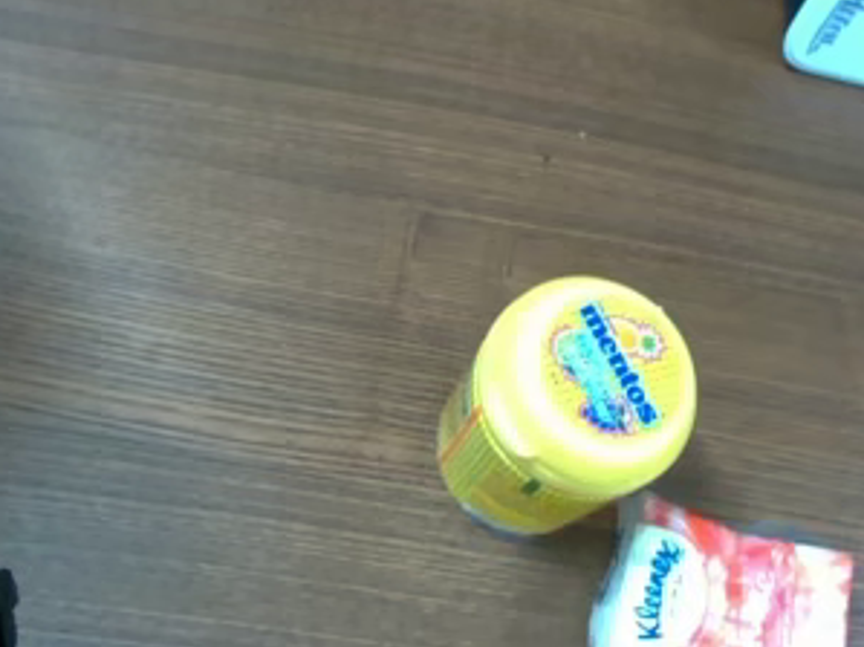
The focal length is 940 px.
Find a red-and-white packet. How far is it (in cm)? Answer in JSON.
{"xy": [718, 625], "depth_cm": 27.5}
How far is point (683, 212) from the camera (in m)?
0.372
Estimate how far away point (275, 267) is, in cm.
33.0
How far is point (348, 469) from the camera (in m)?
0.305
